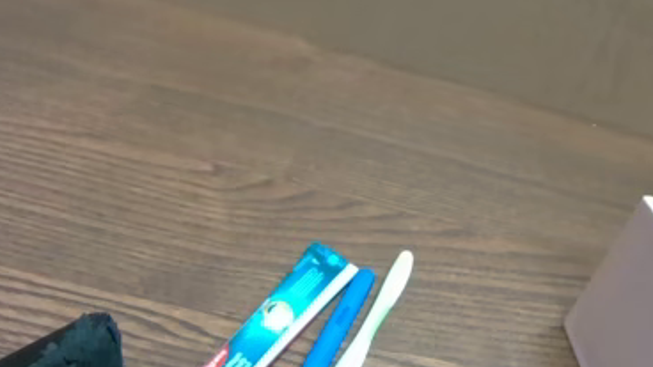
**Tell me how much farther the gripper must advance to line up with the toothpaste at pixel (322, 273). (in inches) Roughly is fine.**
Roughly 7 inches ahead of the tips.

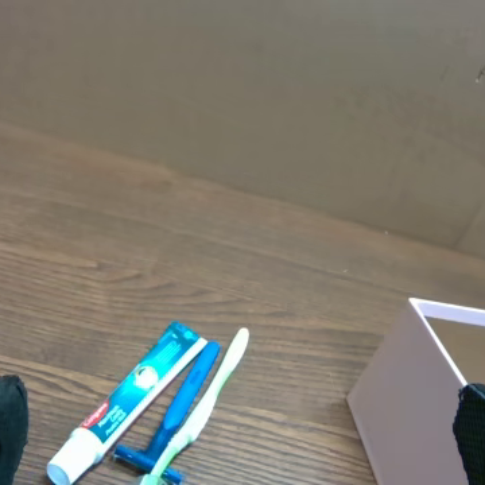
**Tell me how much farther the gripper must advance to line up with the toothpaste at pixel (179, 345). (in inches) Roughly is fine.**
Roughly 7 inches ahead of the tips.

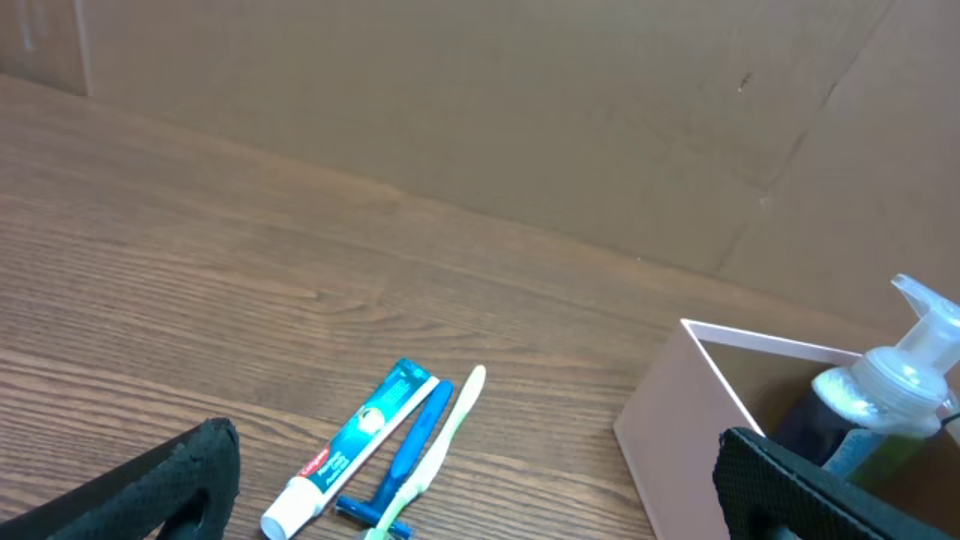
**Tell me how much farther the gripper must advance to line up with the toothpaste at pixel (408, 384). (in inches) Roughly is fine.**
Roughly 7 inches ahead of the tips.

